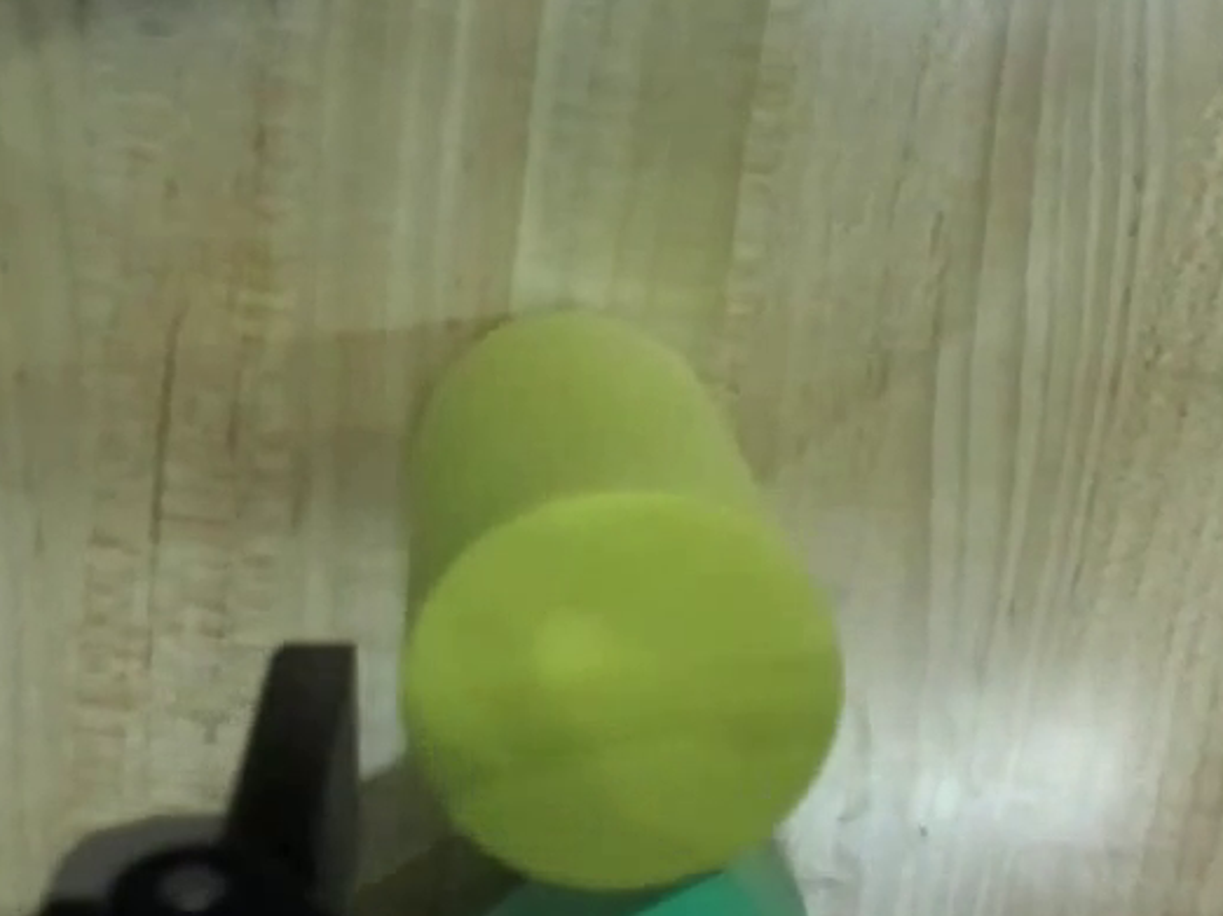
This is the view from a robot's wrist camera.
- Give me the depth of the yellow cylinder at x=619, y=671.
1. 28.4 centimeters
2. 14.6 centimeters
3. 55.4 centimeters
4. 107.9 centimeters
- 2.
